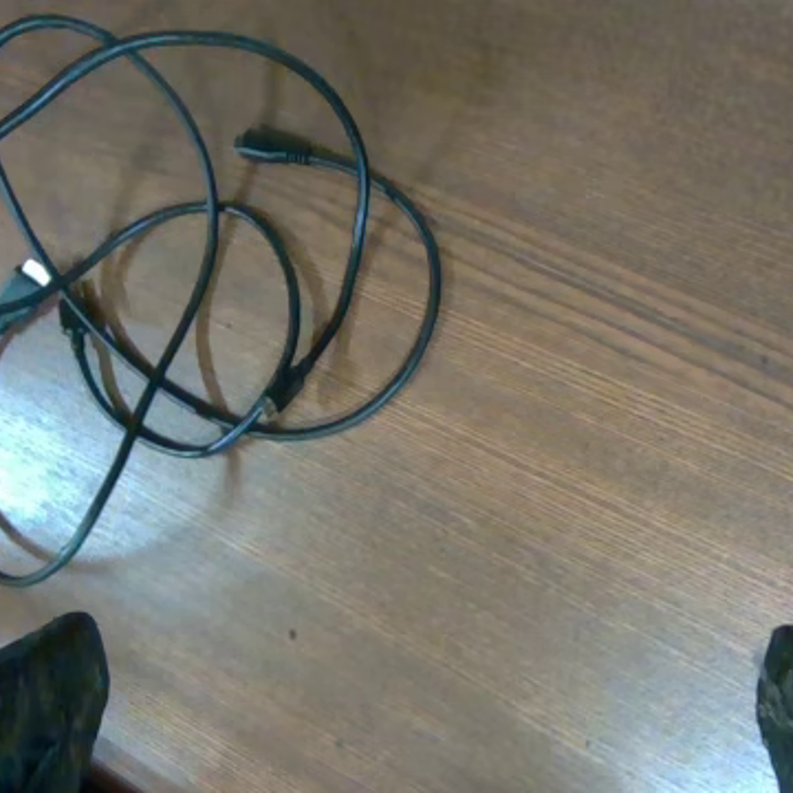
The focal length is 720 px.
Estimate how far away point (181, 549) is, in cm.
38.2
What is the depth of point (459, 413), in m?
0.35
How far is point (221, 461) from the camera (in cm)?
37.9
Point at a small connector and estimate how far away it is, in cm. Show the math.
Location: (265, 144)
Endpoints: (236, 142), (313, 147)
Size in pixels = √((313 - 236)² + (147 - 142)²) = 77 px
True size ≈ 4.3 cm
Distance from the camera = focal length · true size / size in pixels = 720 · 4.3 / 77 = 40.2 cm
